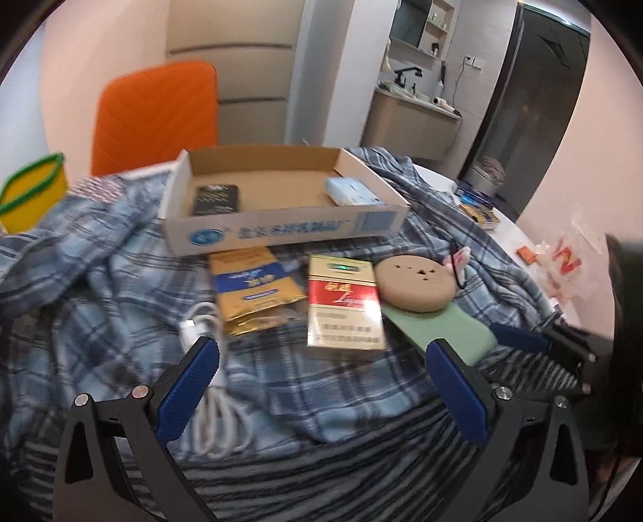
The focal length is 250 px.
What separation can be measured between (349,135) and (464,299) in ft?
4.058

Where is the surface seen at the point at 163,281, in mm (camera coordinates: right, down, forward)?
(-144, 13, 194)

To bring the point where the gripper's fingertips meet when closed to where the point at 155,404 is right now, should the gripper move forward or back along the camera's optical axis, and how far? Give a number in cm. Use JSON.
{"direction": "back", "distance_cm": 7.4}

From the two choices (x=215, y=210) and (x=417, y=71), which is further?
(x=417, y=71)

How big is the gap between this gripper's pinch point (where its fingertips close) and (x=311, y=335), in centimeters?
3.4

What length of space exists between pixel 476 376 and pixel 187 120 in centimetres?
64.0

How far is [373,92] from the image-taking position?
3.445 ft

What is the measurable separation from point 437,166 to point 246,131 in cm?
166.2

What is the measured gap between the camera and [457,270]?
0.225m

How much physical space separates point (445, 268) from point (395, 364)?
4.38 inches

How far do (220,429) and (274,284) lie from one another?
10.7 cm

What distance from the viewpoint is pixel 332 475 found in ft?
0.305

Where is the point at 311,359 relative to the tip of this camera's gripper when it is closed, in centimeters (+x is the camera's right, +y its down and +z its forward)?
(-0.7, 3.3, 4.4)

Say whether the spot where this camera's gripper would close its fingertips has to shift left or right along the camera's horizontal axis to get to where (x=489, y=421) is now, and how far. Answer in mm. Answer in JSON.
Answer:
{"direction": "right", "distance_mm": 52}

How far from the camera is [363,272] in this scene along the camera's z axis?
0.207 m

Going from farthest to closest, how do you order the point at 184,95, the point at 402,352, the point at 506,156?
the point at 506,156, the point at 184,95, the point at 402,352

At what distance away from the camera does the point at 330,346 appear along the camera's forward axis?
0.522 ft

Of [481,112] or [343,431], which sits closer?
[343,431]

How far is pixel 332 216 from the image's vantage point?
8.65 inches

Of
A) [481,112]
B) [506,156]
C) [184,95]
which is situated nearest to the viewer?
[184,95]

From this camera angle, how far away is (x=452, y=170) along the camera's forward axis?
173.7 cm

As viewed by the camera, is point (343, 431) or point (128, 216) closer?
point (343, 431)

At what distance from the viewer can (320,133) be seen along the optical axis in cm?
120.1

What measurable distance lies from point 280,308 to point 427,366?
0.097 metres

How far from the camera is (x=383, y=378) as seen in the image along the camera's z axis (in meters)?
0.173

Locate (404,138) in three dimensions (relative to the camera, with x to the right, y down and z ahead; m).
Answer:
(0.533, -0.826, 1.353)

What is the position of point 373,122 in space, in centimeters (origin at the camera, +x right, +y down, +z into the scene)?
(31.9, -86.8, 126.3)
